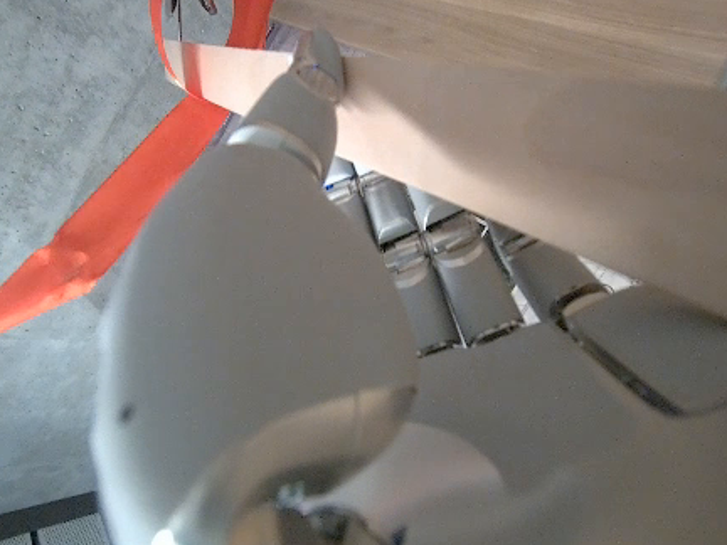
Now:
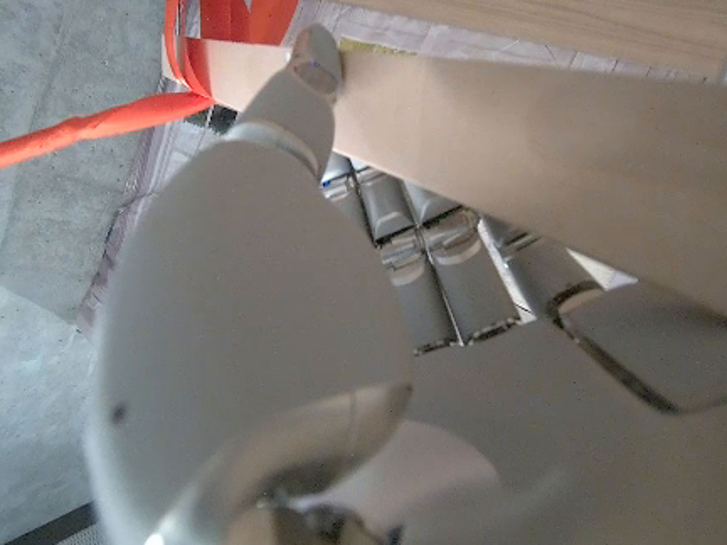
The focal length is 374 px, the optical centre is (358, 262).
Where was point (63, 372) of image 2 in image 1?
[84, 358]
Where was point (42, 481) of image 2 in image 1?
[40, 462]
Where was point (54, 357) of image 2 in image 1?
[80, 342]
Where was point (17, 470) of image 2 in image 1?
[21, 444]
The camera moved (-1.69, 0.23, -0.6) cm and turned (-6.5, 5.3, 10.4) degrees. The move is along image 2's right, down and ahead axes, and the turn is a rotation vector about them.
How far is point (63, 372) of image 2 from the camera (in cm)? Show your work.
In image 1: (84, 358)
Lens distortion: small, but non-square pixels can throw off triangulation
Estimated depth ≈ 104.6 cm
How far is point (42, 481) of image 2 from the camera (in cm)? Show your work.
In image 1: (40, 462)
Lens distortion: small, but non-square pixels can throw off triangulation
Estimated depth ≈ 112.8 cm
